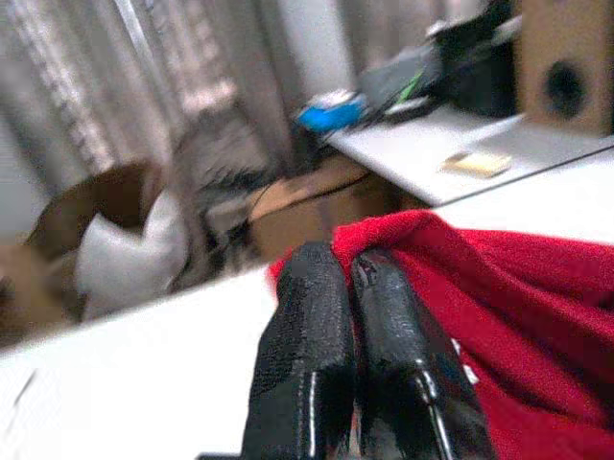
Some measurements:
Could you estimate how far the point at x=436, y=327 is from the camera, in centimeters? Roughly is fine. 7 cm
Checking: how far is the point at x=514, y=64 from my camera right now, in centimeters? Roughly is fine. 84 cm
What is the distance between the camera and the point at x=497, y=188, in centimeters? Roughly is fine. 63 cm
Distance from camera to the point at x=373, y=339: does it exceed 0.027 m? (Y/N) Y
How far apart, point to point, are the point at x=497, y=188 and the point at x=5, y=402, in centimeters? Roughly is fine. 74 cm
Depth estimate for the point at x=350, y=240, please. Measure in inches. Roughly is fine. 4 in
